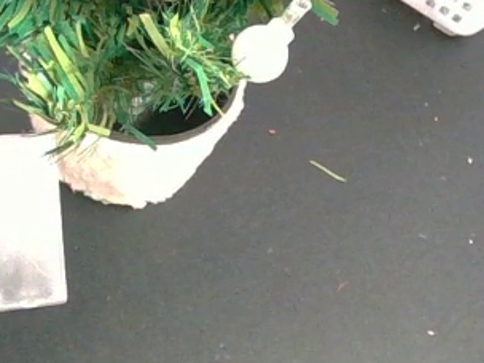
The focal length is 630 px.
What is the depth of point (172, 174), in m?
0.30
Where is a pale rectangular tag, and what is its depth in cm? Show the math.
Pixel: (21, 193)
Edge pixels: (16, 136), (29, 308)
Span in the image = sqrt((29 - 16)^2 + (308 - 136)^2) = 172 px
True span: about 7.7 cm
Distance from the camera = focal length * true span / span in the image = 630 * 7.7 / 172 = 28.2 cm
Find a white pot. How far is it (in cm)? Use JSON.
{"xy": [117, 169], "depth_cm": 28.2}
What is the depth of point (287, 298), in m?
0.32
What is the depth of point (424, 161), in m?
0.39
